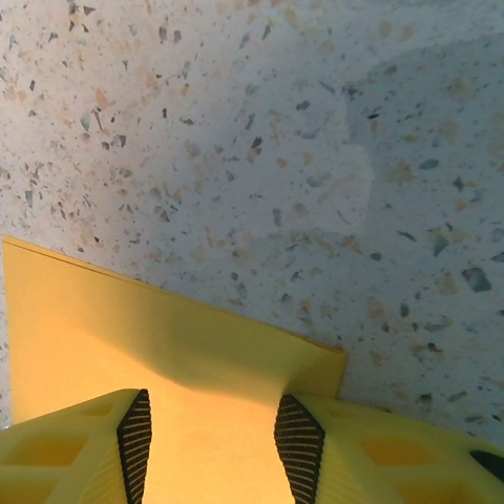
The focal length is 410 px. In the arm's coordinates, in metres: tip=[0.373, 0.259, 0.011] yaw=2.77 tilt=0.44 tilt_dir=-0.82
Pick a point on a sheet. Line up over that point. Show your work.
Sheet: pixel (139, 347)
Going straight down, the gripper lands at: (226, 398)
Offset right in the image ≈ -0.024 m
Offset up in the image ≈ 0.008 m
Image right, in the arm's axes = (cos(yaw), sin(yaw)) = (cos(2.77), sin(2.77)) = (-0.932, 0.363)
Image up, in the arm's axes = (-sin(yaw), cos(yaw)) = (-0.363, -0.932)
Move = offset right × image right + offset up × image up = -0.024 × (-0.932, 0.363) + 0.008 × (-0.363, -0.932) = (0.019, -0.016) m
New position = tip + move = (0.373, 0.259) + (0.019, -0.016) = (0.392, 0.243) m
Length of the move = √(0.019² + (-0.016)²) = 0.025 m
Lined up already (within 0.02 m)? 0.025 ≥ 0.02, so no
